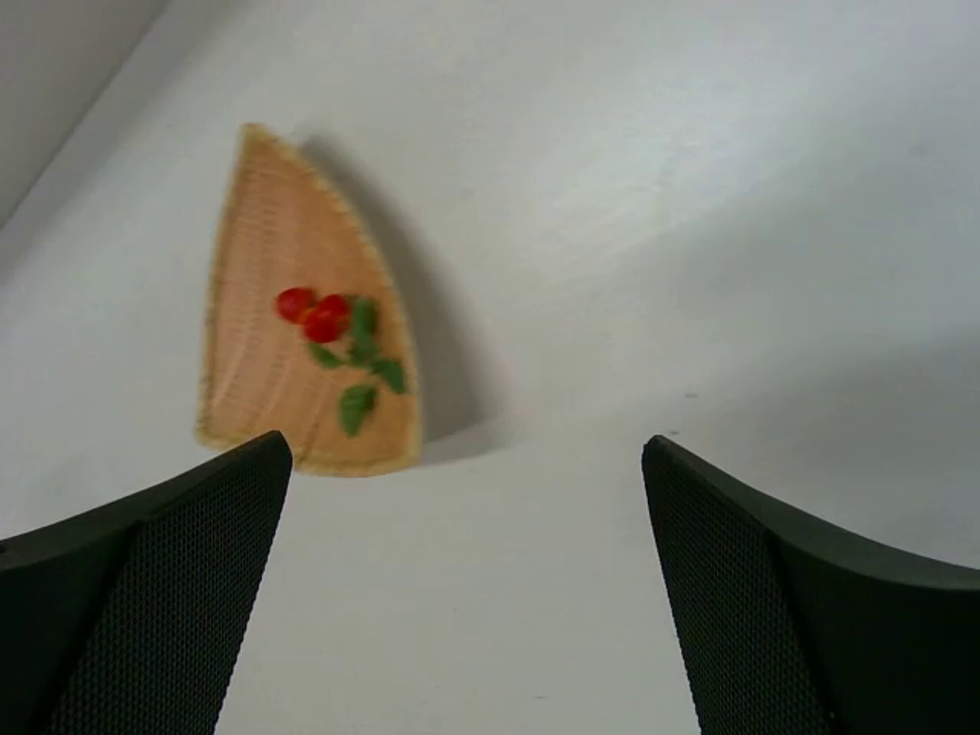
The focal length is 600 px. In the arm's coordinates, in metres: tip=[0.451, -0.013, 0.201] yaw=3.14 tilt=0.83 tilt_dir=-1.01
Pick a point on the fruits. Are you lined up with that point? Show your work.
Fruits: pixel (317, 317)
Going straight down, the gripper lands at: (658, 344)
Offset right in the image ≈ -0.202 m
Offset up in the image ≈ 0.004 m
Image right, in the arm's axes = (cos(yaw), sin(yaw)) = (cos(3.14), sin(3.14)) = (-1.000, 0.002)
Image up, in the arm's axes = (-sin(yaw), cos(yaw)) = (-0.002, -1.000)
Move = offset right × image right + offset up × image up = -0.202 × (-1.000, 0.002) + 0.004 × (-0.002, -1.000) = (0.202, -0.004) m
Goal = tip + move = (0.451, -0.013) + (0.202, -0.004) = (0.653, -0.017) m
Distance to move = √(0.202² + (-0.004)²) = 0.202 m
Lined up (within 0.02 m)? 0.202 ≥ 0.02, so no
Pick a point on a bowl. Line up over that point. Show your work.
Bowl: pixel (262, 385)
Going straight down, the gripper lands at: (658, 344)
Offset right in the image ≈ -0.277 m
Offset up in the image ≈ -0.051 m
Image right, in the arm's axes = (cos(yaw), sin(yaw)) = (cos(3.14), sin(3.14)) = (-1.000, 0.002)
Image up, in the arm's axes = (-sin(yaw), cos(yaw)) = (-0.002, -1.000)
Move = offset right × image right + offset up × image up = -0.277 × (-1.000, 0.002) + (-0.051) × (-0.002, -1.000) = (0.277, 0.050) m
Goal = tip + move = (0.451, -0.013) + (0.277, 0.050) = (0.728, 0.037) m
Distance to move = √(0.277² + 0.050²) = 0.281 m
Lined up already (within 0.02 m)? 0.281 ≥ 0.02, so no
